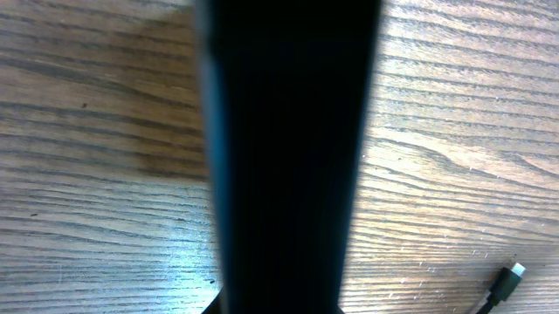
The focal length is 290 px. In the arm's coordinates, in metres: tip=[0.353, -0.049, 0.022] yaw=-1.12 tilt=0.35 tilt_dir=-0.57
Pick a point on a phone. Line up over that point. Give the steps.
Phone: at (288, 157)
Spot straight below the gripper: (255, 214)
Error right in the picture ≈ 0.015 m
Error up in the picture ≈ 0.025 m
Picture right, in the arm's axes = (cos(yaw), sin(yaw)) = (cos(-1.12), sin(-1.12)) = (0.436, -0.900)
Picture up, in the arm's axes = (-sin(yaw), cos(yaw)) = (0.900, 0.436)
Move = error right * picture right + error up * picture up = 0.015 * (0.436, -0.900) + 0.025 * (0.900, 0.436) = (0.029, -0.003) m
Goal = tip + move = (0.353, -0.049) + (0.029, -0.003) = (0.382, -0.052) m
Distance to move = sqrt(0.029^2 + (-0.003)^2) = 0.029 m
Lined up to begin with (within 0.02 m)? 0.029 >= 0.02, so no
